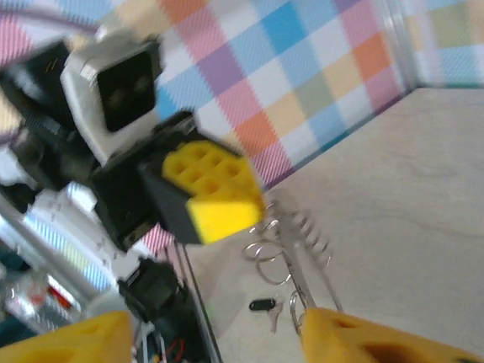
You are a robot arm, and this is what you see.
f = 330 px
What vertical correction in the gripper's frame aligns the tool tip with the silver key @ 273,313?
30 cm down
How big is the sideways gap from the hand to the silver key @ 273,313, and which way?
9 cm to the right
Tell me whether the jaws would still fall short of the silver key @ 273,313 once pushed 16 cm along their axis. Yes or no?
yes
